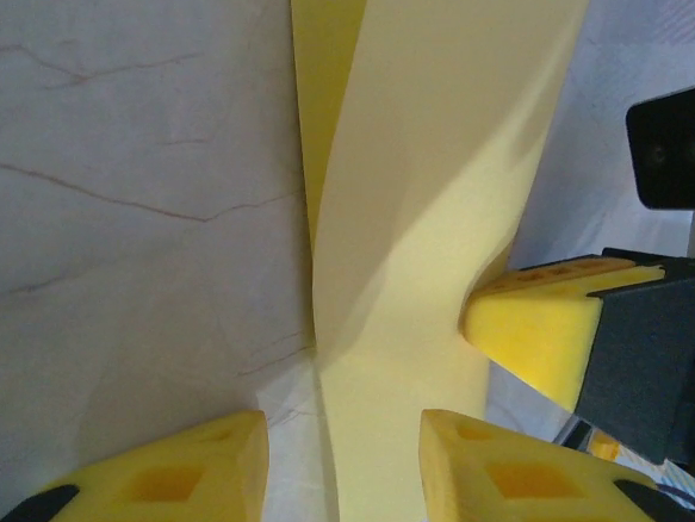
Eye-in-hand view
How far does point (x=386, y=92) lie from the point of view of this shot? 9.5 centimetres
How far does point (x=227, y=304) lie from the point of view of this shot? 8.1 centimetres
How far does point (x=470, y=376) lie from the point of view of this shot? 17.8 centimetres
How far does point (x=196, y=173) lie from the point of view of this shot? 6.9 centimetres
How far does point (x=562, y=337) lie from the point of view of this shot? 13.5 centimetres
How far does point (x=8, y=180) lie from the point of view of this shot? 5.2 centimetres
Taking depth into account, what's the distance between point (x=386, y=92) and point (x=196, y=173)? 4.6 centimetres
